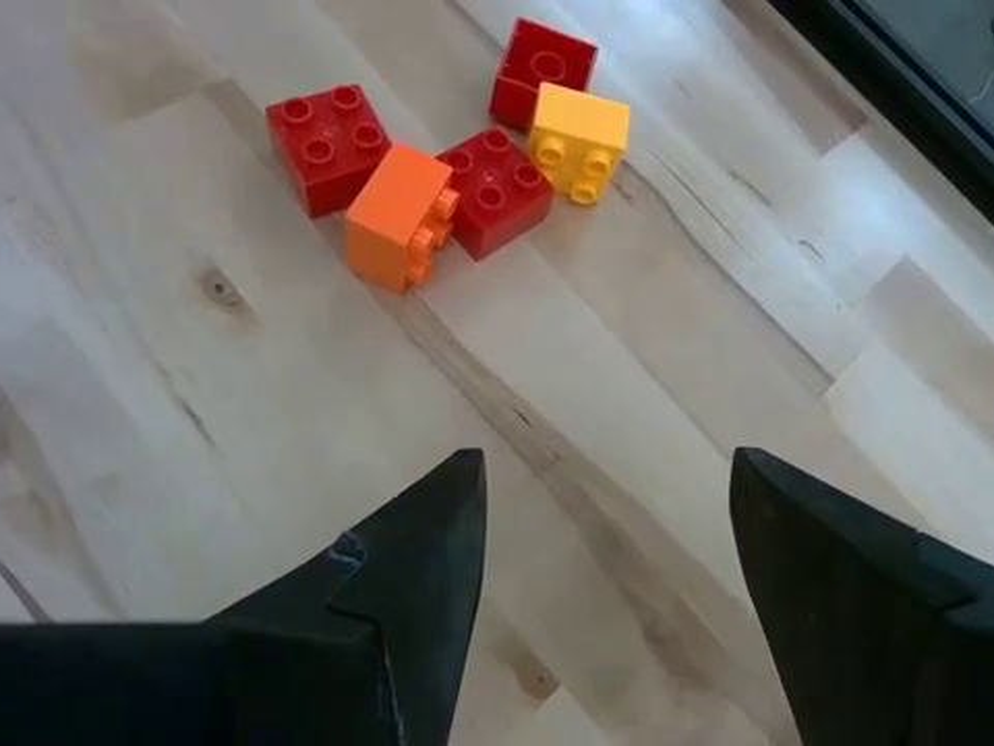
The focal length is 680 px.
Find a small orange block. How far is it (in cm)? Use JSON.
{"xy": [400, 214], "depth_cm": 19.5}
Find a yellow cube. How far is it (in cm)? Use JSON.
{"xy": [578, 125], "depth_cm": 22.2}
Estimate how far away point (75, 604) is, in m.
0.17
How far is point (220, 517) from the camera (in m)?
0.18
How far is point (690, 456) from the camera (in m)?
0.23
